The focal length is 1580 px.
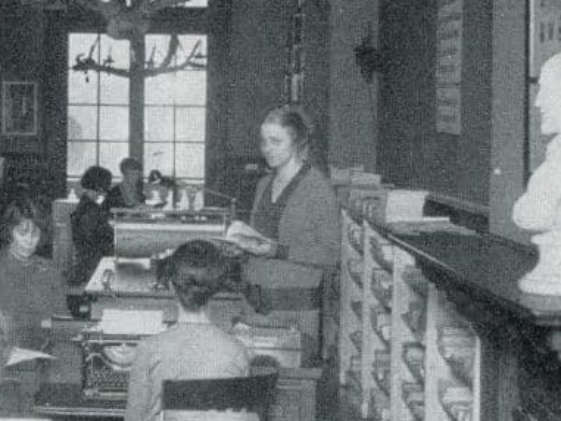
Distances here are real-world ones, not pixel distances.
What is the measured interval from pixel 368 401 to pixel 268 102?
8.95 m

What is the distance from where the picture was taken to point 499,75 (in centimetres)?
743

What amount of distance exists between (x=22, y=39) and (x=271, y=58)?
280cm

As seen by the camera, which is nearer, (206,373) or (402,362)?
(206,373)

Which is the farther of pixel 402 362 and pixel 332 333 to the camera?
pixel 332 333

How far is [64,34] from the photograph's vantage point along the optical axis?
1778cm

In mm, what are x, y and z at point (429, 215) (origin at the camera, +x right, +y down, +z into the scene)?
(892, 33, 9601)

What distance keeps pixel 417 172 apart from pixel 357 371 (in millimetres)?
1619

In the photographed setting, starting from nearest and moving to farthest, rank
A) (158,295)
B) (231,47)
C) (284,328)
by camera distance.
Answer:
1. (284,328)
2. (158,295)
3. (231,47)

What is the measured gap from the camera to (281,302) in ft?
23.6

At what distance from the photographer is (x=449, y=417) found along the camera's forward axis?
6.73 m

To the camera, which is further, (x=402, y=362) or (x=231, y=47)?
(x=231, y=47)

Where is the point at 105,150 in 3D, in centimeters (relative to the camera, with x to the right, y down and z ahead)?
(-201, -69, 1814)

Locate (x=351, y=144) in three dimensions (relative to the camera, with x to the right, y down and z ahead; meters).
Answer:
(0.59, -0.55, 13.44)

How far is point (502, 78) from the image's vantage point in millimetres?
7363

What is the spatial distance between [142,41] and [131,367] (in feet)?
24.4

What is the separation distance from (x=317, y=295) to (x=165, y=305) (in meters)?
0.82

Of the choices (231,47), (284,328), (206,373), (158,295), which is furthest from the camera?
(231,47)

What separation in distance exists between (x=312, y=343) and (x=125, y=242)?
3088mm

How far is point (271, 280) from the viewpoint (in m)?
7.21

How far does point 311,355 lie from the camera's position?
624cm

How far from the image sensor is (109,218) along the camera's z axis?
37.9ft

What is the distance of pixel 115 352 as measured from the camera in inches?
219
